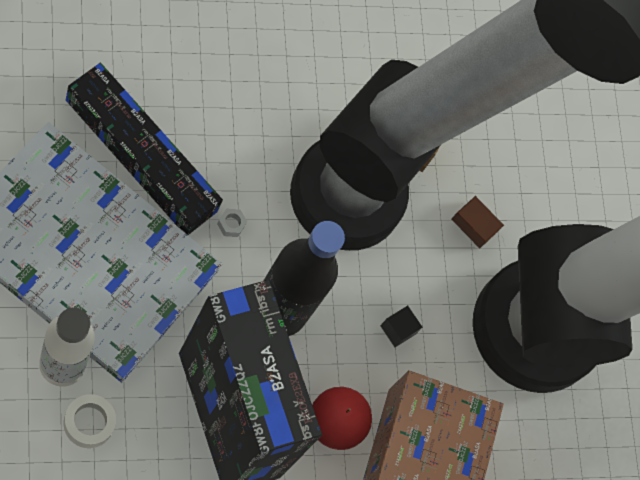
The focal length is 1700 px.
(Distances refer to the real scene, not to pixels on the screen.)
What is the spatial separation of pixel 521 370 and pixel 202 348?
1.148 ft

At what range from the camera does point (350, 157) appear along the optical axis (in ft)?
5.267

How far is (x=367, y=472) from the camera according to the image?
1692 millimetres

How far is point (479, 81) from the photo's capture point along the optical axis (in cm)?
139.1

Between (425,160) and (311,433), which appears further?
(425,160)

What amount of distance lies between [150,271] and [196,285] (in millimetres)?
48

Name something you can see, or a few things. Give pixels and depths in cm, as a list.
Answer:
- nut [235,215]: 175.7 cm
- bottle [306,274]: 158.0 cm

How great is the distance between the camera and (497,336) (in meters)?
1.747

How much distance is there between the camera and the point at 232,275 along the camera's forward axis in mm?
1745

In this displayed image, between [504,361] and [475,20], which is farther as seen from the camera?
[475,20]

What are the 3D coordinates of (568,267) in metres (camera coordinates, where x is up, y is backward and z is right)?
(-0.026, -1.631, 0.239)

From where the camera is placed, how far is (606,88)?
1.911 meters

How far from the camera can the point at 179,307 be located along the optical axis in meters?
1.702

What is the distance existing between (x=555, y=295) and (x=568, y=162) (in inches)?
10.78

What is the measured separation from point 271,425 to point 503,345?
0.346 meters

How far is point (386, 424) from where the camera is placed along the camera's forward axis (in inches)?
66.22

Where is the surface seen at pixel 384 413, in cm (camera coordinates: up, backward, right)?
(-17.5, -171.5, 6.5)

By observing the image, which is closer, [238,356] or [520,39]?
[520,39]
